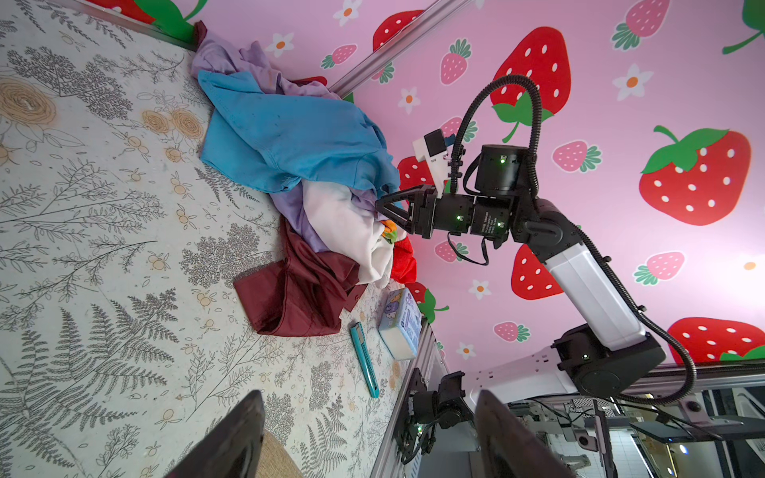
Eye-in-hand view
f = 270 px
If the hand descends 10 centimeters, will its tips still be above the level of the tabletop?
yes
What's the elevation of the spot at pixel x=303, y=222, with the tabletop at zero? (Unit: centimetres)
around 4.1 centimeters
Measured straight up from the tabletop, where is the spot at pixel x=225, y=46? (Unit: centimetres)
around 2.7 centimeters
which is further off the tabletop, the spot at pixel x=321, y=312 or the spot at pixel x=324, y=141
the spot at pixel x=324, y=141
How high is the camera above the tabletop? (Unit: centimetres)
around 32.9 centimeters
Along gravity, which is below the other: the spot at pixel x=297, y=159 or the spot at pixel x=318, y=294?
the spot at pixel x=318, y=294
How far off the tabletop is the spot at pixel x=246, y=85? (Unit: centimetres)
around 5.1 centimeters
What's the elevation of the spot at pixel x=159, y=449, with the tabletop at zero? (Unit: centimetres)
around 0.0 centimeters
